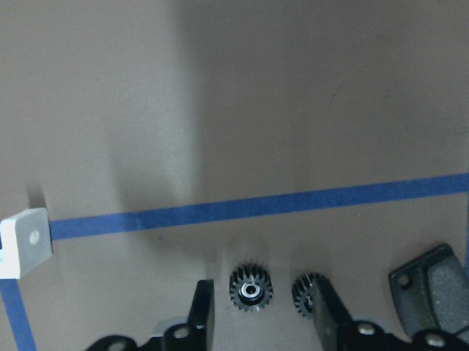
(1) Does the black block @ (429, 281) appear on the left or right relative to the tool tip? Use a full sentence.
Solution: From the hand's current position, the black block @ (429, 281) is to the right.
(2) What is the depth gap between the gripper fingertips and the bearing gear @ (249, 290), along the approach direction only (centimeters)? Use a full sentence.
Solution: The along-axis distance from the fingertips to the bearing gear @ (249, 290) works out to 1.2 cm.
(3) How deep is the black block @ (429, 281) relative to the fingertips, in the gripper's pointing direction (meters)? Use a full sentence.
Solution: Only counting the approach direction, the black block @ (429, 281) is forward of the fingertip plane by 0.012 m.
